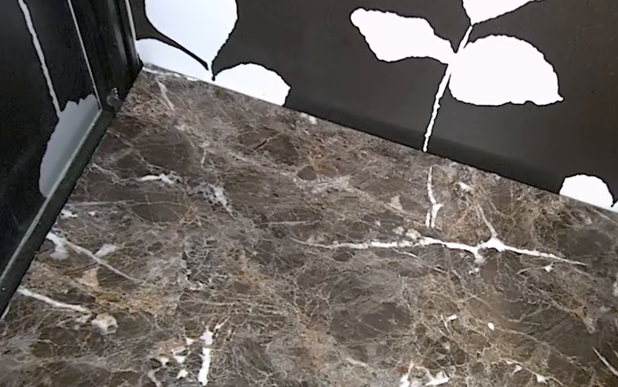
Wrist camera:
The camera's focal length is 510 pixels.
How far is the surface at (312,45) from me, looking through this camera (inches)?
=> 19.4 inches
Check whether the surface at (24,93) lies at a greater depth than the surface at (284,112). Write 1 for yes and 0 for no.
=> 0
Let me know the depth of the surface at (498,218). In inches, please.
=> 19.5 inches
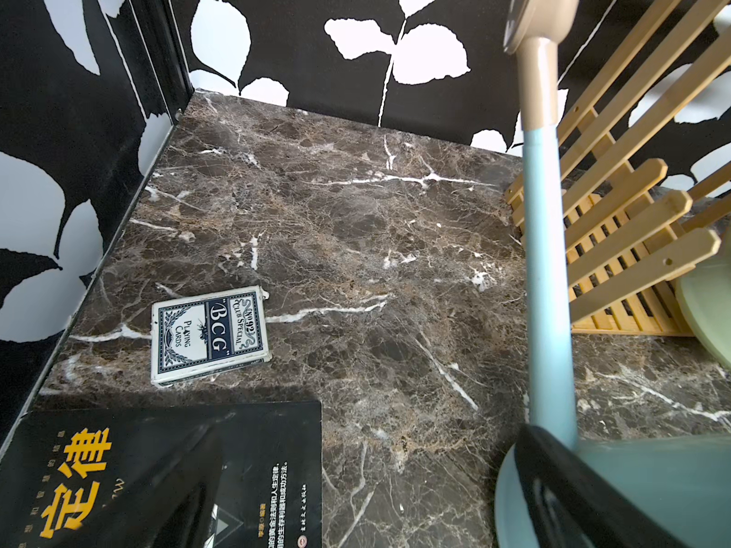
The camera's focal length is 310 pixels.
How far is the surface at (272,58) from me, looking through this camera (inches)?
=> 16.1 inches
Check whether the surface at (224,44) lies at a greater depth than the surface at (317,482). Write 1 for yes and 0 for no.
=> 1
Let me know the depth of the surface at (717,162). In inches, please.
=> 21.0 inches
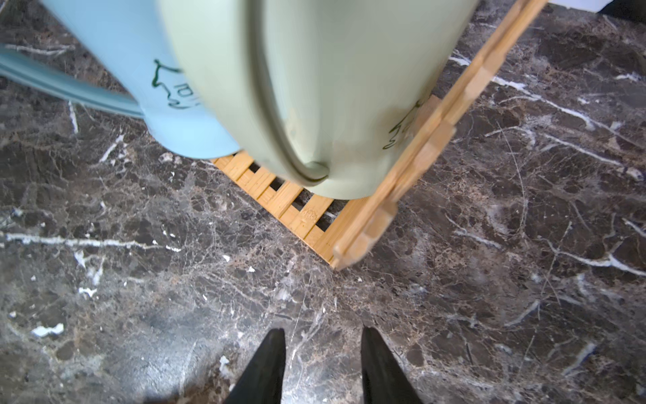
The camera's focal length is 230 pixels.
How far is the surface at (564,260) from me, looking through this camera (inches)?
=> 9.0 inches
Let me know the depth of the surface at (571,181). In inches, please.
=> 9.8 inches
